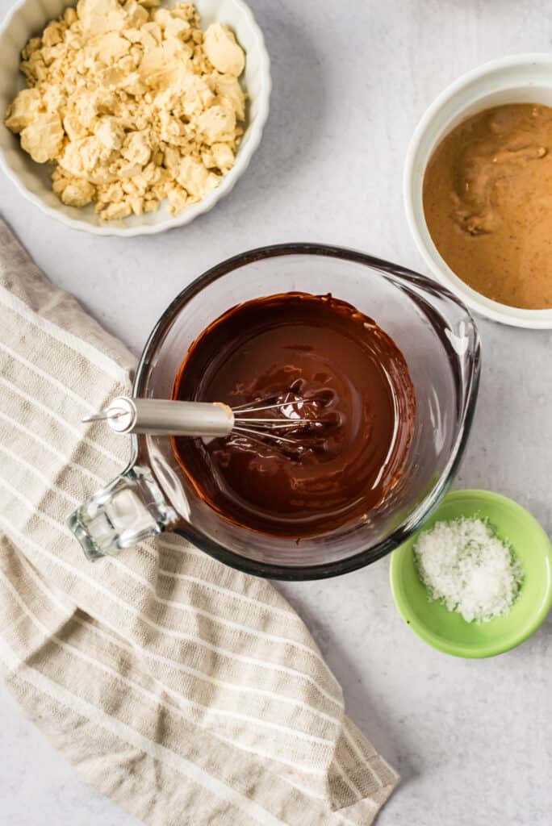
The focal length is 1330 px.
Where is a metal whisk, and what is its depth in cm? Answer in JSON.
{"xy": [211, 417], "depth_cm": 55.7}
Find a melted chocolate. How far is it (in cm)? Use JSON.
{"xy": [305, 386], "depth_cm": 64.7}
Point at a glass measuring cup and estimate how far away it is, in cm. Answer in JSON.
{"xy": [428, 452], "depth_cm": 65.1}
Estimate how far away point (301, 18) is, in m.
0.743
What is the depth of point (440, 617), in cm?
71.8
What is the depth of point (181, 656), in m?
0.724
